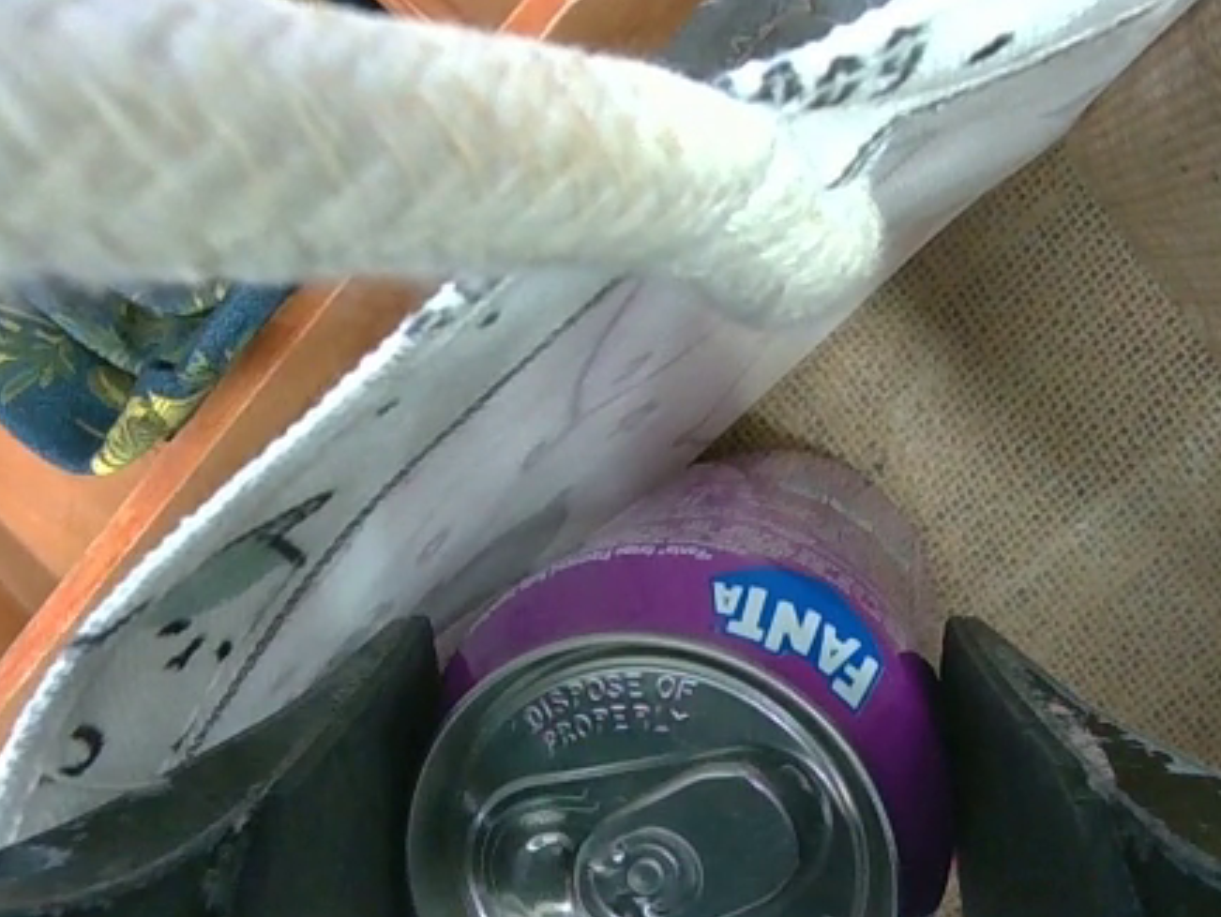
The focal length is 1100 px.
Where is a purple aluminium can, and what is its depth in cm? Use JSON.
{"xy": [682, 848], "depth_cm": 11.4}
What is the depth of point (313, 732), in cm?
10.1
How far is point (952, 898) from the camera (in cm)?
22.8
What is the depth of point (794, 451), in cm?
21.2
